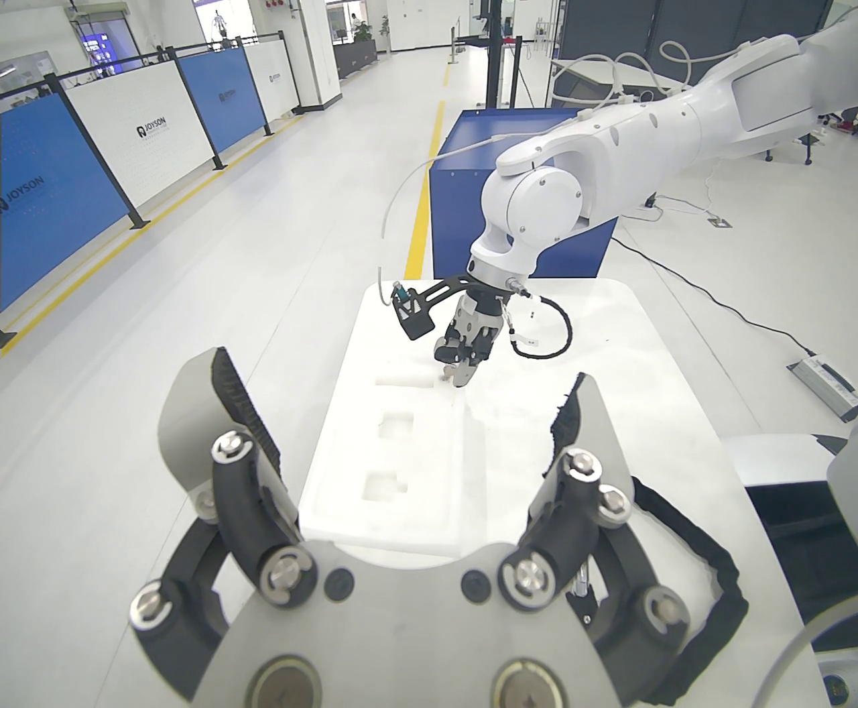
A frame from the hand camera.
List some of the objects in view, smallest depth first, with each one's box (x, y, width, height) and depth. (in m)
white foam tray: [300, 293, 185, 265], 0.454 m
blue barrier panel: [430, 109, 186, 169], 0.683 m
white barrier panel: [68, 62, 144, 144], 2.643 m
blue barrier panel: [178, 49, 87, 103], 3.465 m
white barrier panel: [245, 40, 55, 81], 4.283 m
green potted plant: [354, 21, 18, 21], 5.673 m

